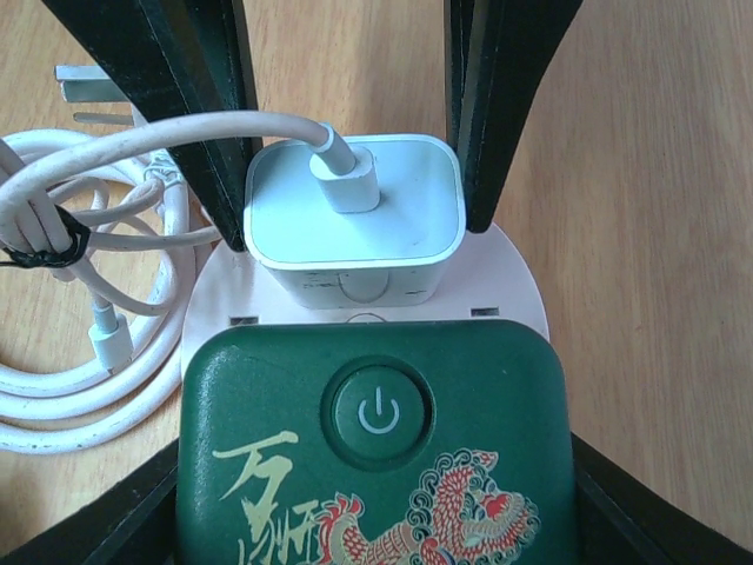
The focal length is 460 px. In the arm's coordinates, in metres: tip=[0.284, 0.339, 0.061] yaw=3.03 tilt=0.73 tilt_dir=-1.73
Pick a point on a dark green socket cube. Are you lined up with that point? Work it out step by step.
Dark green socket cube: pixel (348, 444)
Going straight down, the gripper lands at: (376, 443)
Error right in the picture ≈ -0.005 m
Error up in the picture ≈ 0.002 m
Picture right, in the arm's axes = (cos(yaw), sin(yaw)) = (cos(3.03), sin(3.03)) = (-0.994, 0.111)
Picture up, in the arm's axes = (-sin(yaw), cos(yaw)) = (-0.111, -0.994)
Move = error right × picture right + error up × picture up = -0.005 × (-0.994, 0.111) + 0.002 × (-0.111, -0.994) = (0.005, -0.003) m
Target = tip + move = (0.284, 0.339) + (0.005, -0.003) = (0.289, 0.336) m
Length of the move = √(0.005² + (-0.003)²) = 0.006 m
Lined up (within 0.02 m)? 0.006 < 0.02, so yes
